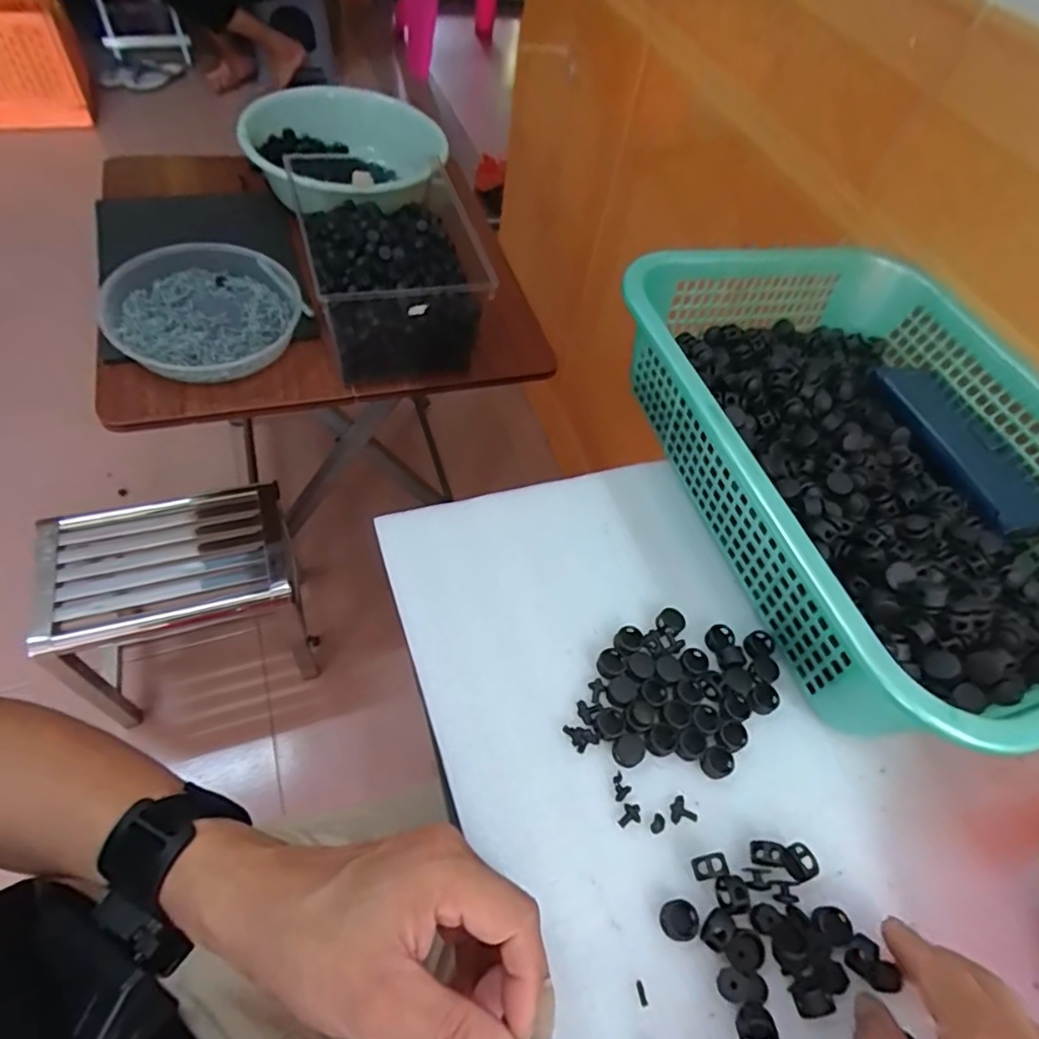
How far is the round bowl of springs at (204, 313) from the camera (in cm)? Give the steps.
Edges: (98, 313), (313, 313)
Actual size: about 27.7 cm
Apparent size = 313 - 98 = 215 px
Focal length: about 610 px
Depth = focal length * actual size / apparent size = 610 * 27.7 / 215 = 78.6 cm
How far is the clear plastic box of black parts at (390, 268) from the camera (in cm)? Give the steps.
Edges: (354, 158), (354, 384)
Actual size: about 30.2 cm
Apparent size = 384 - 158 = 226 px
Depth = focal length * actual size / apparent size = 610 * 30.2 / 226 = 81.5 cm
